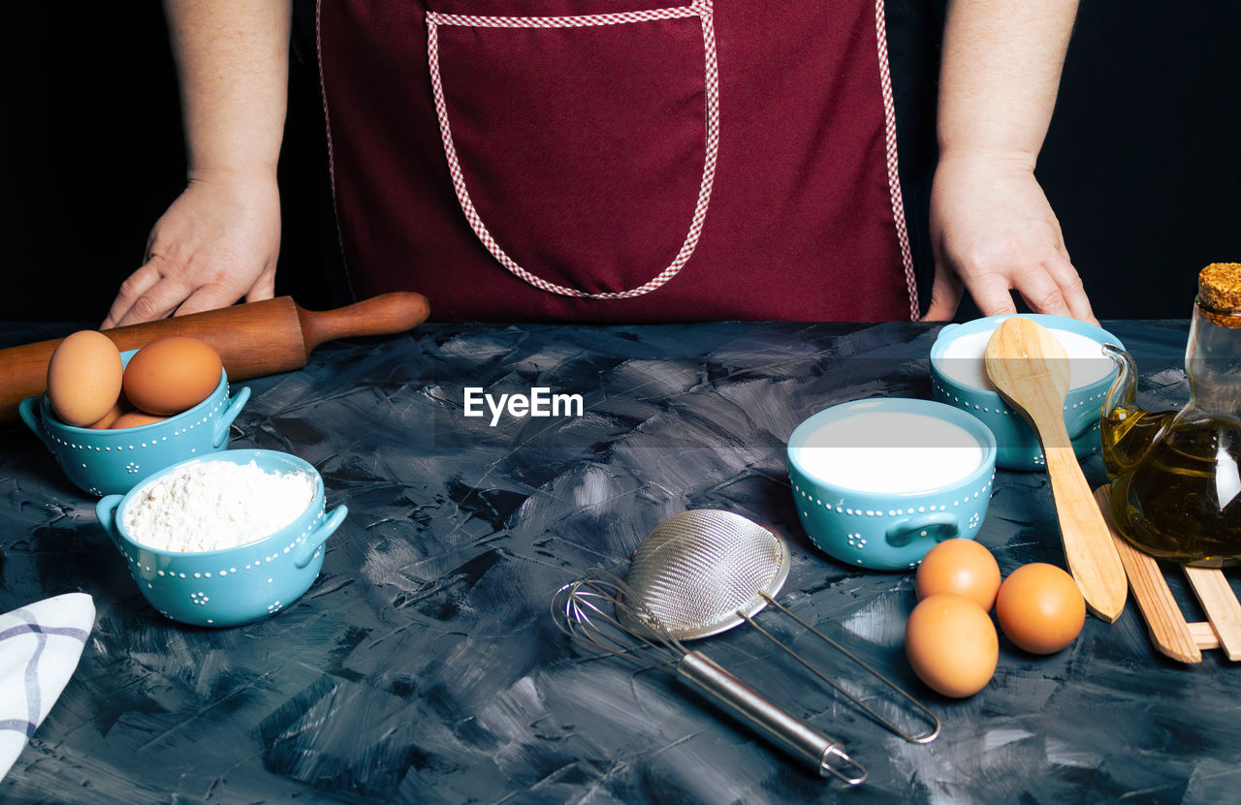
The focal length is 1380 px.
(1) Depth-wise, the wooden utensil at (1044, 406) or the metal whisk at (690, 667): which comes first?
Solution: The metal whisk.
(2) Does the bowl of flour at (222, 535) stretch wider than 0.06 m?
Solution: Yes.
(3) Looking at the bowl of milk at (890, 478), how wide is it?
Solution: 0.115 m.
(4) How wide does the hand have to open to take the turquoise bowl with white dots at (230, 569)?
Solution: 0.117 m.
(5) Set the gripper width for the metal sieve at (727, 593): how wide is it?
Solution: 0.073 m.
